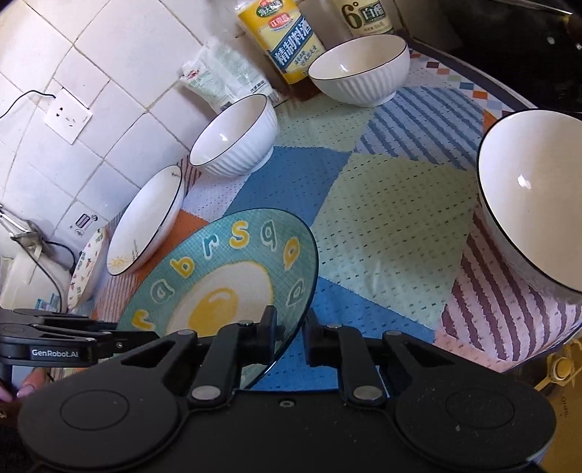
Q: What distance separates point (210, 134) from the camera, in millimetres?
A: 334 millimetres
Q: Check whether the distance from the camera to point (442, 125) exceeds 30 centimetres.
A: no
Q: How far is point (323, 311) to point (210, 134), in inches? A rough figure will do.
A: 11 inches
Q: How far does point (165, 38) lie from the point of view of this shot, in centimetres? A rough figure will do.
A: 31 centimetres
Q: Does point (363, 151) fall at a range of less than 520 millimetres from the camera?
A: yes
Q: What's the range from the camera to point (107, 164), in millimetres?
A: 452 millimetres
